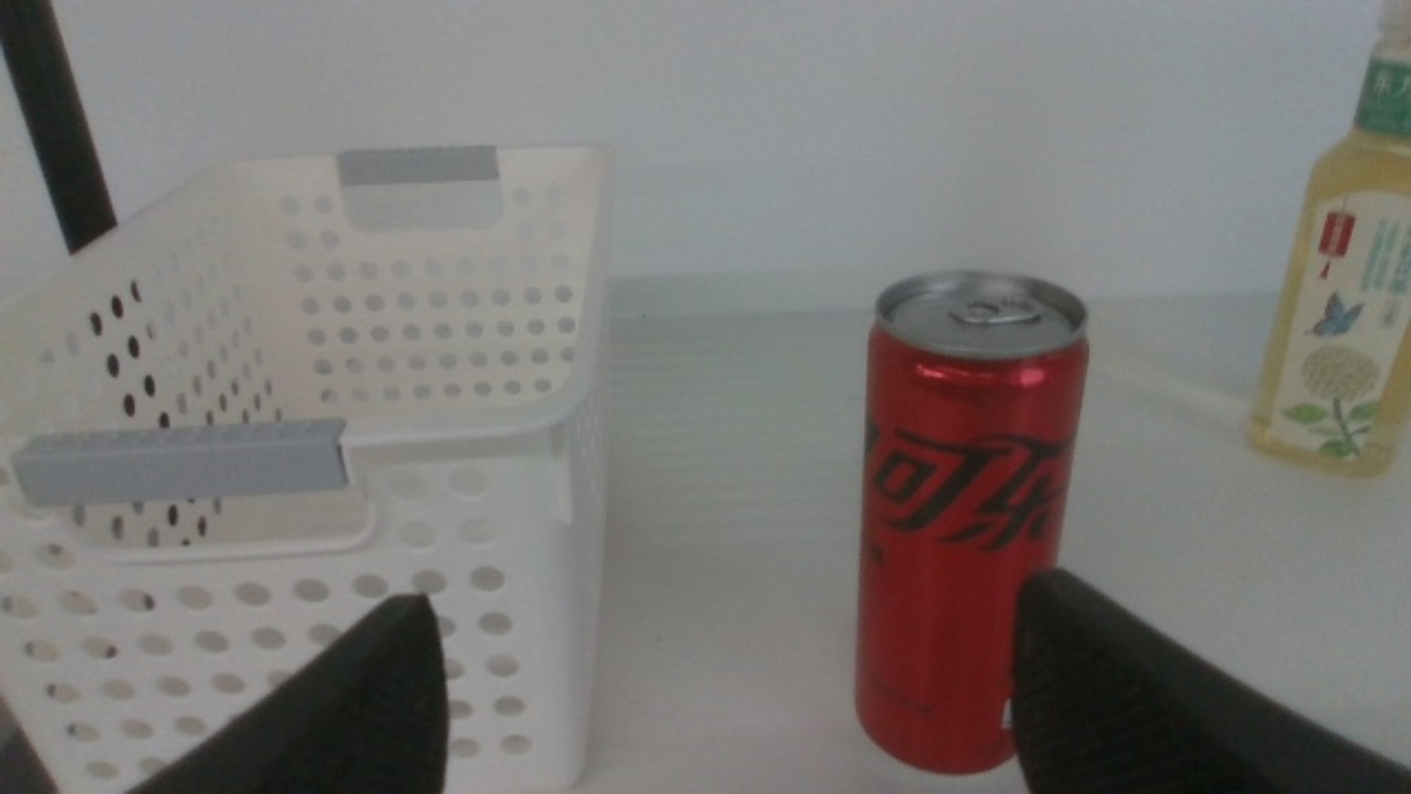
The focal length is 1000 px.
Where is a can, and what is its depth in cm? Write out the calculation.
Pixel: (968, 523)
Edges: (862, 512), (1060, 532)
Span in the image = √((1060 - 862)² + (532 - 512)²) = 199 px
Real span ≈ 5.1 cm
Depth = focal length · real span / span in the image = 1000 · 5.1 / 199 = 25.6 cm
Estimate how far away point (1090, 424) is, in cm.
49.6
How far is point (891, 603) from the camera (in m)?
0.28
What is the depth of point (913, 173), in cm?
60.3
